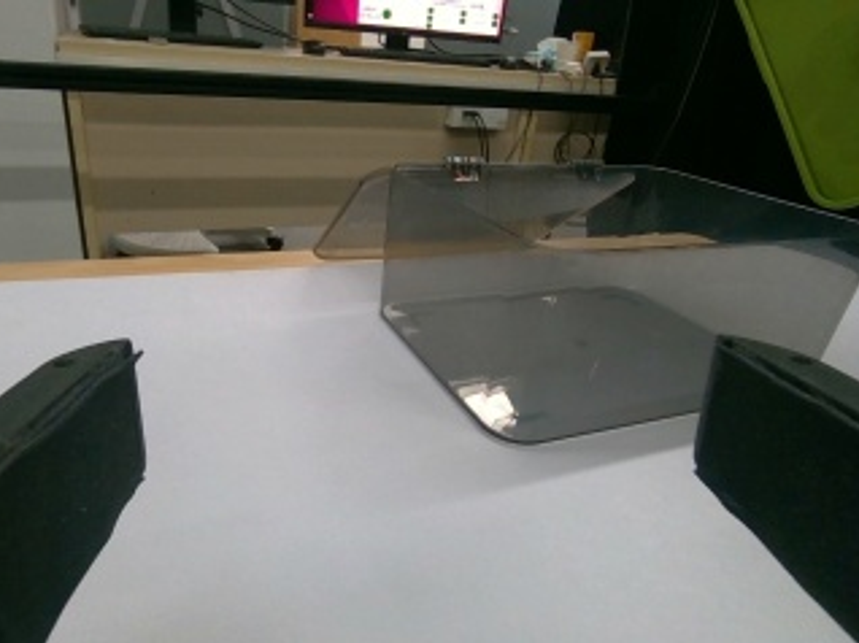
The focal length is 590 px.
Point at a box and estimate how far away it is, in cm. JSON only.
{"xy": [592, 312], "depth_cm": 25.3}
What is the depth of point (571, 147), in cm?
167.7
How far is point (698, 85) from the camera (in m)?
1.333
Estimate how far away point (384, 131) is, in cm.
152.3
